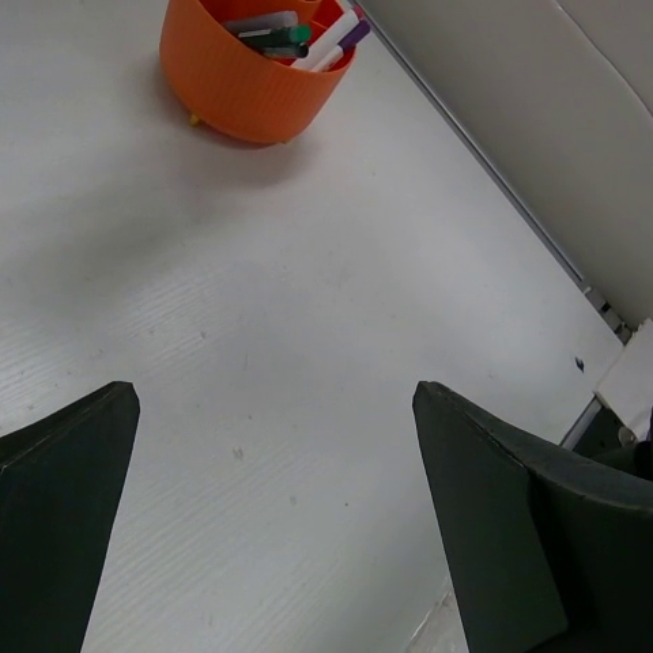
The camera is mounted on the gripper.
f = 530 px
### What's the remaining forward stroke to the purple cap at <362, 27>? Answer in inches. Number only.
14.6

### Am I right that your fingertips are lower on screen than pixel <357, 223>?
yes

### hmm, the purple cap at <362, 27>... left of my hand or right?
right

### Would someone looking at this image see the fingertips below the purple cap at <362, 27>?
yes

